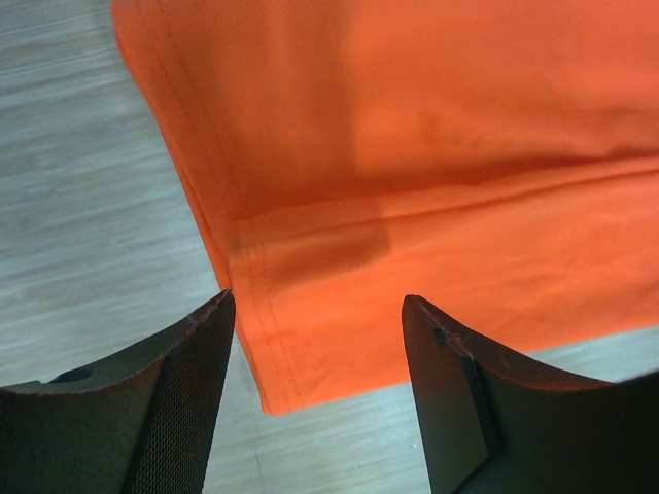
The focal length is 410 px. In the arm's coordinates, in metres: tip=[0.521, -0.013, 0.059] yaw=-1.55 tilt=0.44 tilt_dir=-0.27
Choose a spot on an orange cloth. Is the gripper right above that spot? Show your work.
Orange cloth: pixel (374, 151)
Spot straight below the gripper: (313, 264)
Error right in the picture ≈ 0.027 m
Error up in the picture ≈ 0.044 m
Picture right, in the arm's axes = (cos(yaw), sin(yaw)) = (cos(-1.55), sin(-1.55)) = (0.021, -1.000)
Picture up, in the arm's axes = (-sin(yaw), cos(yaw)) = (1.000, 0.021)
Move = error right × picture right + error up × picture up = 0.027 × (0.021, -1.000) + 0.044 × (1.000, 0.021) = (0.045, -0.026) m
Target = tip + move = (0.521, -0.013) + (0.045, -0.026) = (0.566, -0.039) m
Length of the move = √(0.045² + (-0.026)²) = 0.052 m
Lined up (within 0.02 m)? 0.052 ≥ 0.02, so no
